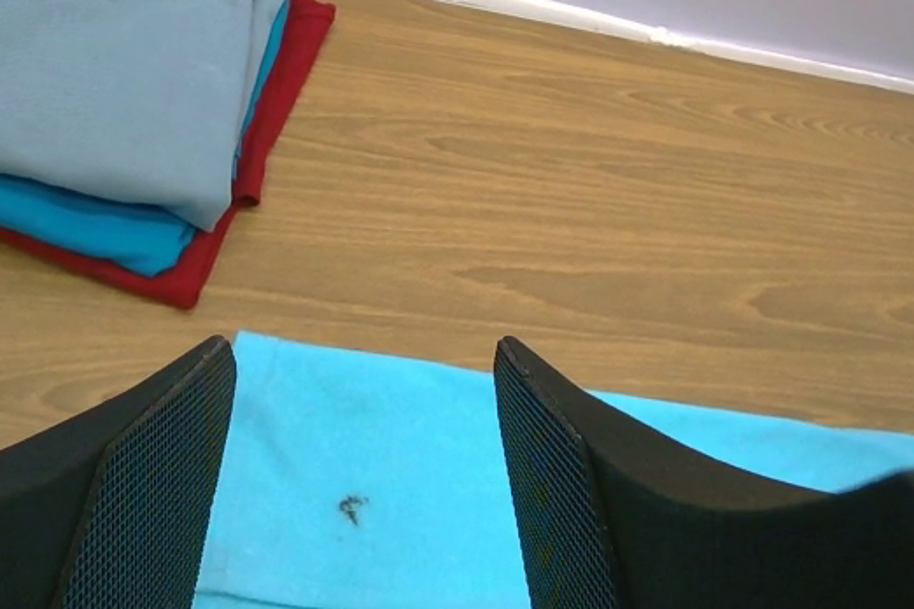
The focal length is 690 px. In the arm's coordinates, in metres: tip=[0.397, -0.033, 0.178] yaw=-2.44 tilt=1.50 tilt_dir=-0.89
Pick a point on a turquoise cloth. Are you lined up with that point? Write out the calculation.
Turquoise cloth: pixel (403, 592)
Spot straight below the gripper: (276, 535)
Offset right in the picture ≈ 0.053 m
Offset up in the picture ≈ -0.018 m
Picture right, in the arm's axes = (cos(yaw), sin(yaw)) = (cos(-2.44), sin(-2.44)) = (-0.764, -0.645)
Picture up, in the arm's axes = (-sin(yaw), cos(yaw)) = (0.645, -0.764)
Move = offset right * picture right + offset up * picture up = 0.053 * (-0.764, -0.645) + (-0.018) * (0.645, -0.764) = (-0.052, -0.020) m
New position = tip + move = (0.397, -0.033) + (-0.052, -0.020) = (0.345, -0.053) m
Length of the move = sqrt((-0.052)^2 + (-0.020)^2) = 0.056 m
Lined up (within 0.02 m)? 0.056 >= 0.02, so no
